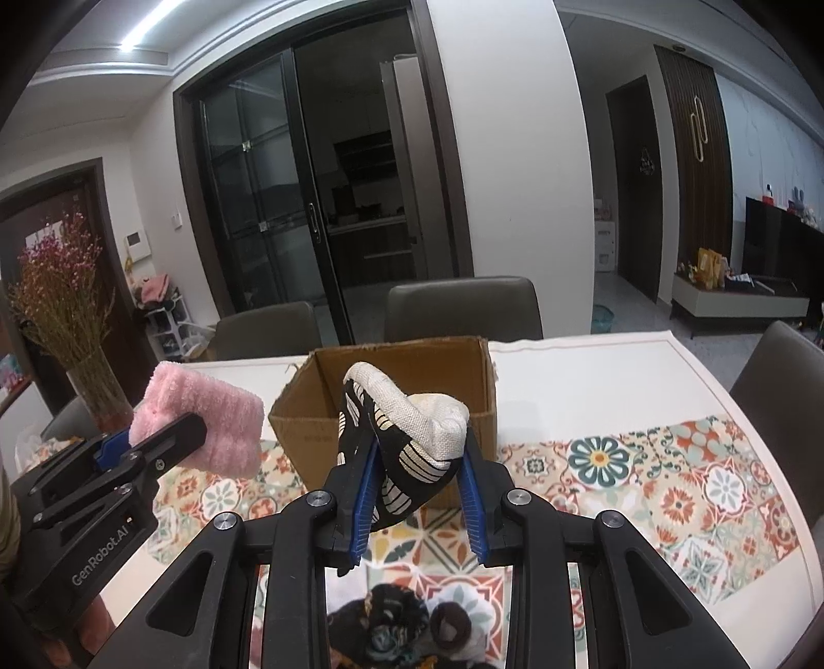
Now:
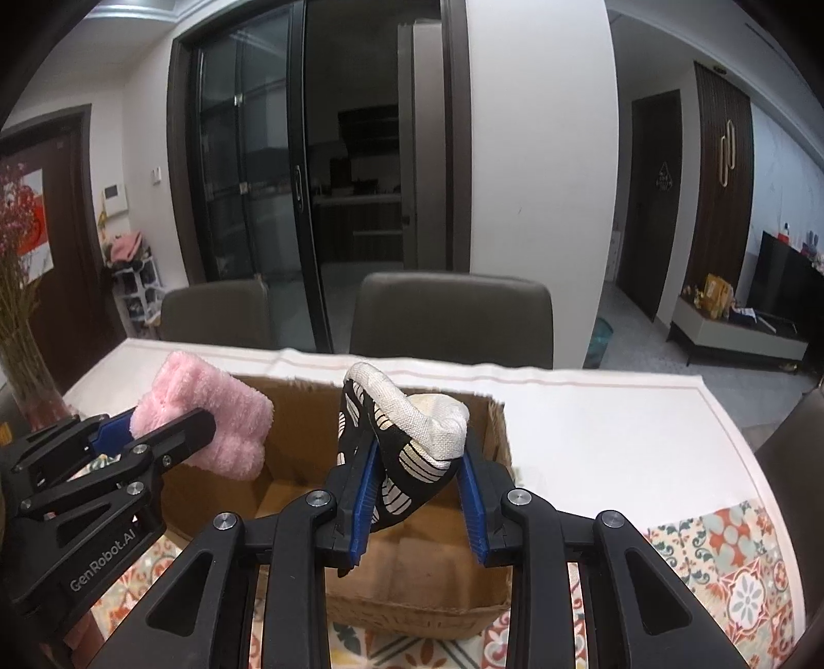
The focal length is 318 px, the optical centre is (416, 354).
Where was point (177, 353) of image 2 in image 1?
moved
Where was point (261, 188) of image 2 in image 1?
[276, 223]
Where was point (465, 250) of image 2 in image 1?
[468, 260]
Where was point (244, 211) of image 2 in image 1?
[266, 247]
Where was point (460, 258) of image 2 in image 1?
[465, 268]
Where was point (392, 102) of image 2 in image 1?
[383, 130]
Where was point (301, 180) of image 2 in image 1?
[315, 214]
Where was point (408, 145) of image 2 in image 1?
[406, 173]
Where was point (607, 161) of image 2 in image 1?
[581, 161]
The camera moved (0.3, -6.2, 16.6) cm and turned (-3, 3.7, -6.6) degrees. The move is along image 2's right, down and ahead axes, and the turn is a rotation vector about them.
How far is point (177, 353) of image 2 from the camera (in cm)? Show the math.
In image 1: it moved, so can't triangulate
Depth by eye ≈ 12.6 cm
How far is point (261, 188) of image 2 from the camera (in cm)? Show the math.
In image 1: (276, 223)
Lens distortion: too large to triangulate
Depth by eye ≈ 126.3 cm
